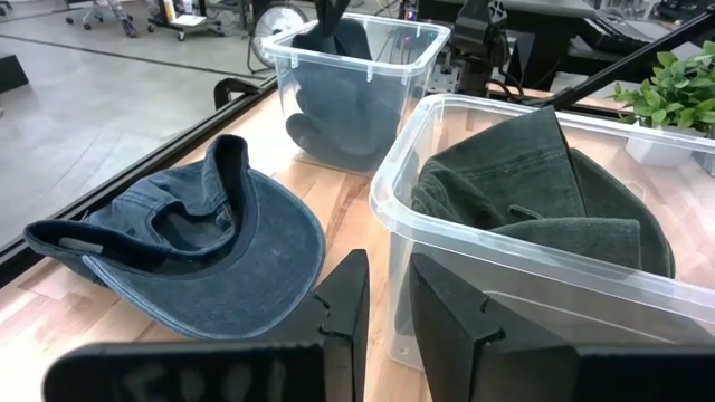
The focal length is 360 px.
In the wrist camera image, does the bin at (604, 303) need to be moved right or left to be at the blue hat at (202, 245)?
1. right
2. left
2.
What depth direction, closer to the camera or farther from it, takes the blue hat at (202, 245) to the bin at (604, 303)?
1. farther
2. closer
2.
